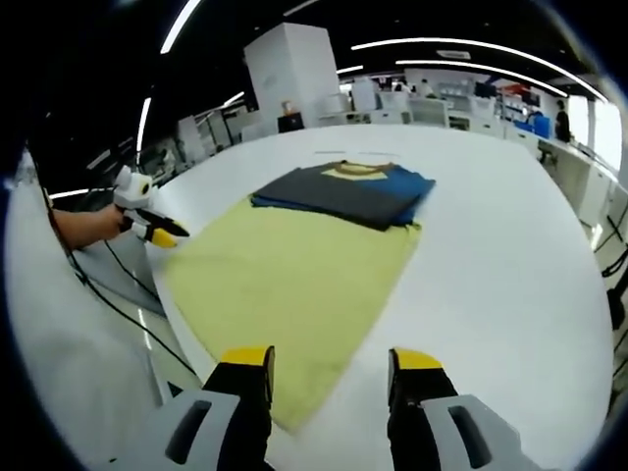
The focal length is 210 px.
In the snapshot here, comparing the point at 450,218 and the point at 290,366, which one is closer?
the point at 290,366

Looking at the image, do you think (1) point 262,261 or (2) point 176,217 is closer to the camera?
(1) point 262,261

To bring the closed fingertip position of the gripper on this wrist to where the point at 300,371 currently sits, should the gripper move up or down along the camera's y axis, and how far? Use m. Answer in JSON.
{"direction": "down", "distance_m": 0.031}

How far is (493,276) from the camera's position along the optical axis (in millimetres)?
151

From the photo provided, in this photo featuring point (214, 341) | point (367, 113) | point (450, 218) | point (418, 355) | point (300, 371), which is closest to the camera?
point (418, 355)

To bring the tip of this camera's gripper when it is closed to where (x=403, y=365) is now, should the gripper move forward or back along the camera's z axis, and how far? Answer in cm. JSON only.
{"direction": "back", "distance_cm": 4.8}

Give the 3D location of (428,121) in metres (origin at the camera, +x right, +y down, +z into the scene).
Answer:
(1.093, -1.354, 1.676)

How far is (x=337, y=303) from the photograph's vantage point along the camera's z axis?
0.173 metres

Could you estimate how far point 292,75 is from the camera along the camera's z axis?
7.030ft

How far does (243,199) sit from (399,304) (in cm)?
38.6

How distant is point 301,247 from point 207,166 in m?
1.253

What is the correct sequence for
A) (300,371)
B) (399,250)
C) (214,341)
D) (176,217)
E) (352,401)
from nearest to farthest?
1. (352,401)
2. (300,371)
3. (214,341)
4. (399,250)
5. (176,217)

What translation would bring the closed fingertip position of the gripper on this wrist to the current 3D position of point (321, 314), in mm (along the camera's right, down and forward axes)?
(-13, -2, 40)

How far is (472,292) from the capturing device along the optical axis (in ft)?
0.480

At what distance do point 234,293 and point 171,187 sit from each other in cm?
121.2

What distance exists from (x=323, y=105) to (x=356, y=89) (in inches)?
30.95

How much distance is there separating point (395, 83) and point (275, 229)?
5.076 meters

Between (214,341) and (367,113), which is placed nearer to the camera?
(214,341)

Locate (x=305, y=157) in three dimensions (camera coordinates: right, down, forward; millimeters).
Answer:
(-56, -284, 592)

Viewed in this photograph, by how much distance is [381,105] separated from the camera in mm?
2031

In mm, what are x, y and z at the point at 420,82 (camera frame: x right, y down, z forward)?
(2667, -4633, 3895)

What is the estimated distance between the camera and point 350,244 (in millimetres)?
231

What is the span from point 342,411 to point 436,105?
237.6 centimetres

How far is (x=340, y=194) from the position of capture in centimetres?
32.1

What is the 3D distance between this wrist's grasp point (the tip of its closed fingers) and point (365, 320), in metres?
0.034

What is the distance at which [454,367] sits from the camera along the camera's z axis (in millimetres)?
106

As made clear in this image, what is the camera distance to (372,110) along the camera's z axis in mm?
2036
